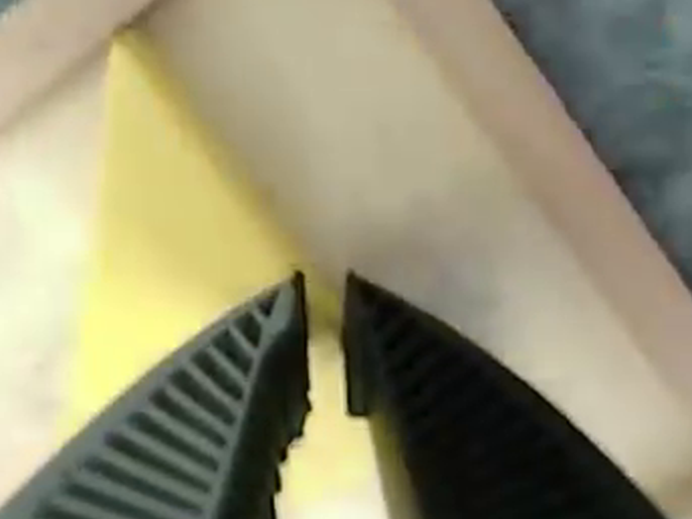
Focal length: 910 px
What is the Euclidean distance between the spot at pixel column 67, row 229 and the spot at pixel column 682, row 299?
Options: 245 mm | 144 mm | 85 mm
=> 85 mm
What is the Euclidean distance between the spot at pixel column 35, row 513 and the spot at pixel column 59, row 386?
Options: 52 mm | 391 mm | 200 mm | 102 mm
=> 52 mm
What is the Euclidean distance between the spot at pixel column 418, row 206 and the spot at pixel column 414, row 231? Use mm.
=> 4 mm
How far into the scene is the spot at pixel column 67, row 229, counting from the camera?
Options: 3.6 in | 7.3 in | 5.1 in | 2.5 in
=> 5.1 in
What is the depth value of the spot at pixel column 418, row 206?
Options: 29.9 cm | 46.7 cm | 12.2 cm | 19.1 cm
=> 12.2 cm
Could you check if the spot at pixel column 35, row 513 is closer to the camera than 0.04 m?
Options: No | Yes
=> No
